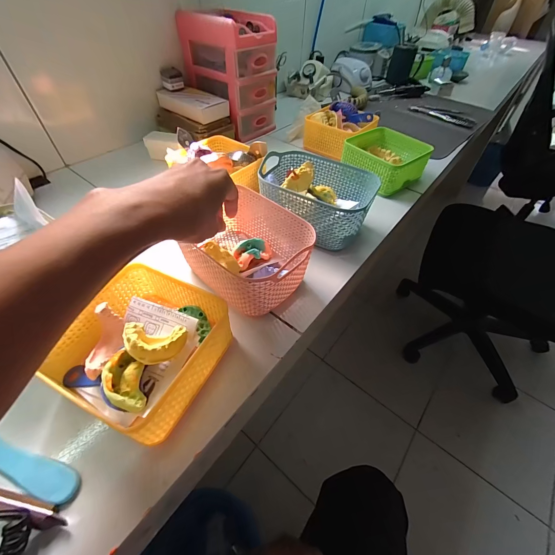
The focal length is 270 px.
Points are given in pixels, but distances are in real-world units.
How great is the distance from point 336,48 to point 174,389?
1.364 m

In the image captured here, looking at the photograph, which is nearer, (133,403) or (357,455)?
(133,403)

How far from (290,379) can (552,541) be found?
867mm

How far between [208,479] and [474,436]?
1.070 metres

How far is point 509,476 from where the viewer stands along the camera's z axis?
104.3 cm

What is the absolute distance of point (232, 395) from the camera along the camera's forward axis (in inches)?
10.53

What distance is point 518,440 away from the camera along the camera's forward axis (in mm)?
1034

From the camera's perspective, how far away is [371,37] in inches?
42.99

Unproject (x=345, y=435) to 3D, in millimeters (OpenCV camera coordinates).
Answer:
(254, 589, 1001)

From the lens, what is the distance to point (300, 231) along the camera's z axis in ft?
1.080

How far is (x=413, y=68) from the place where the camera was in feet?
3.261

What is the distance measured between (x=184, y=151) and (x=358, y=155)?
0.317 meters

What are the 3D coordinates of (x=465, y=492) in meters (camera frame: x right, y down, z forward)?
(0.608, 0.697, 0.870)

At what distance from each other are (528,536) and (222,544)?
2.898 ft

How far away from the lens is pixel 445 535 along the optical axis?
2.654 ft

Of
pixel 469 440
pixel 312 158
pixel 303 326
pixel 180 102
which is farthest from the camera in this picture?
pixel 469 440

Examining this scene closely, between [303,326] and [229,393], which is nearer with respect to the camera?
[229,393]

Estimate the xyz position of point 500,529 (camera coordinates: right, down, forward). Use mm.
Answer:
(671, 756, 806)

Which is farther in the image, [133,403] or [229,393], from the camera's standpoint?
[229,393]

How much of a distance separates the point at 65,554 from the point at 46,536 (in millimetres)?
20

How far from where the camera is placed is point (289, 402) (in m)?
1.040

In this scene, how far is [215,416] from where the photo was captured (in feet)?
0.836

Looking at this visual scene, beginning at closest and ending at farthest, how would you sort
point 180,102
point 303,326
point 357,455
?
point 303,326 < point 180,102 < point 357,455
